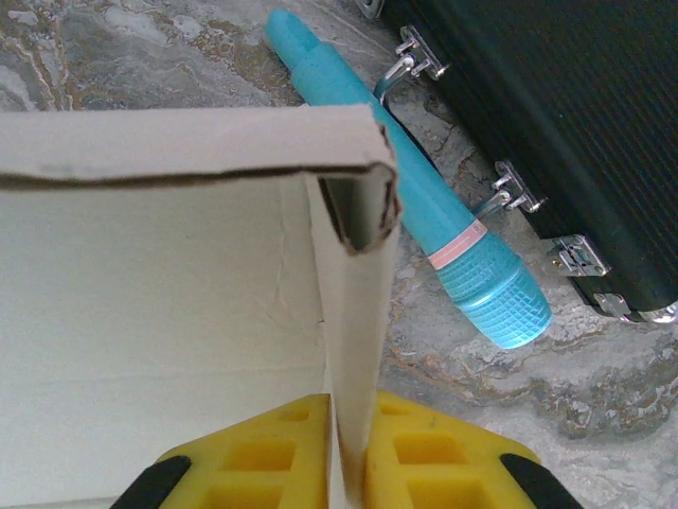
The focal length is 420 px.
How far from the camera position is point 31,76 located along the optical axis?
0.792 feet

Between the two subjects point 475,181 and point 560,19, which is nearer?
point 560,19

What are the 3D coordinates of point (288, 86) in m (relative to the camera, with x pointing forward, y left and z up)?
(0.257, 0.032, 0.105)

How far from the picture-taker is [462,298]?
22.9 cm

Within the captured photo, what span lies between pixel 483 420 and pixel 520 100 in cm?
18.9

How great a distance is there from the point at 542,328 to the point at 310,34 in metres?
0.210

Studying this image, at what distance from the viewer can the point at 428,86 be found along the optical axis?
0.264 metres

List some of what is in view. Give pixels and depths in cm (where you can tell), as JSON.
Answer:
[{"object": "black case", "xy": [552, 106], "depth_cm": 20.5}, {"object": "box", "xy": [160, 318]}]

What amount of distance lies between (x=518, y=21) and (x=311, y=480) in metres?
0.228

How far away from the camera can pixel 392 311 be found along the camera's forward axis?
0.257 m

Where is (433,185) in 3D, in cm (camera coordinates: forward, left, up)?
(22.7, -5.1, 3.8)

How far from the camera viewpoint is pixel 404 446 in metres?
0.070

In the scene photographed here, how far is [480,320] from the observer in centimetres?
22.9

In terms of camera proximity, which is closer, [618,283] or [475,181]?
[618,283]

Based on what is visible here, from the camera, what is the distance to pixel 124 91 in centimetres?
24.7

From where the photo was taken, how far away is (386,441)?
6.8 cm

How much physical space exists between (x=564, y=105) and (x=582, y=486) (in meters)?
0.235

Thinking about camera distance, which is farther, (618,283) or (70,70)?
(70,70)
